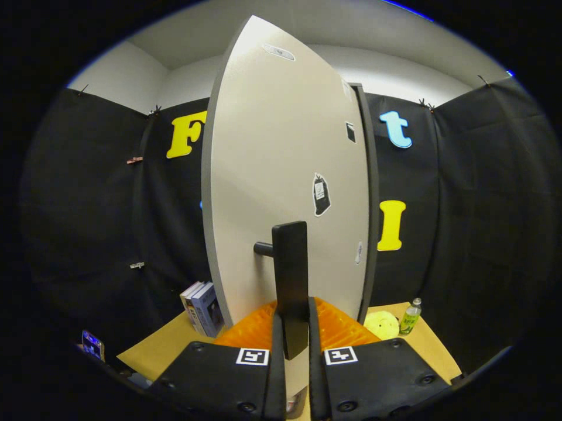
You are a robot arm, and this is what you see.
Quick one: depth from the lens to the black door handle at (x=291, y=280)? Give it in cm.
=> About 11.5 centimetres from the camera.
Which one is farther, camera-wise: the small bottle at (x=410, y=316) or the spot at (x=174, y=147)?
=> Looks like the spot at (x=174, y=147).
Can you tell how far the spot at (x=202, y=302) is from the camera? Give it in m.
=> 0.561 metres.
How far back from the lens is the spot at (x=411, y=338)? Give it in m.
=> I'd say 0.419 metres.
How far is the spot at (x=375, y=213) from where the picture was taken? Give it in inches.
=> The depth is 13.9 inches.
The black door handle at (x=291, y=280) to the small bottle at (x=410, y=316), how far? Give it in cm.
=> Just about 66.3 centimetres.
